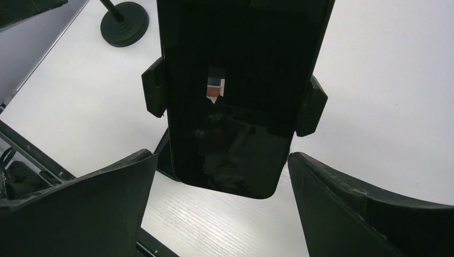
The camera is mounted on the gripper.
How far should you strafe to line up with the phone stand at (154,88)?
Probably 32 mm left.
